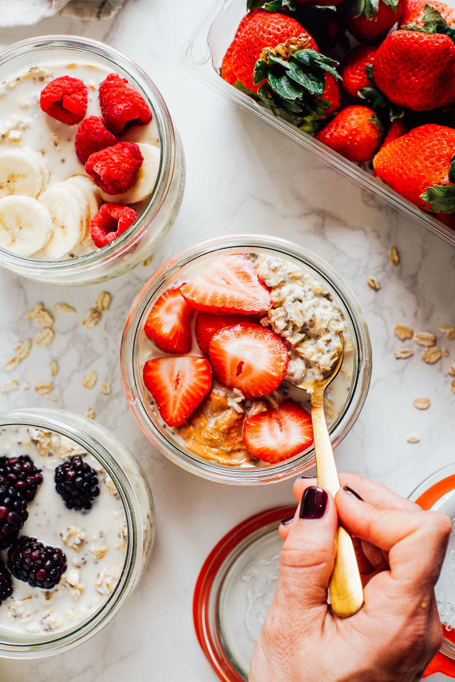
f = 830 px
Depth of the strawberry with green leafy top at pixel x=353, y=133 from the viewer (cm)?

39.4 cm

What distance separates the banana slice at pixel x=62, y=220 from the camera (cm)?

39.1 cm

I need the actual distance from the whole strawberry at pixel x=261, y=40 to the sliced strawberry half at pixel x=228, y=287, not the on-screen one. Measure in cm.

11.5 cm

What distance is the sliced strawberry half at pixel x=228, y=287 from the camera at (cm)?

37.6 cm

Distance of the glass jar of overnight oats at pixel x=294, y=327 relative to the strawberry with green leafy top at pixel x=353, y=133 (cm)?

10.0 cm

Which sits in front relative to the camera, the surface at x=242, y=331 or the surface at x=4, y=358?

the surface at x=242, y=331

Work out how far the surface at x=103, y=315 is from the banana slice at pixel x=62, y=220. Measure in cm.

6.0 cm

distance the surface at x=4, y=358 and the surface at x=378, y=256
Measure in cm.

20.0 cm

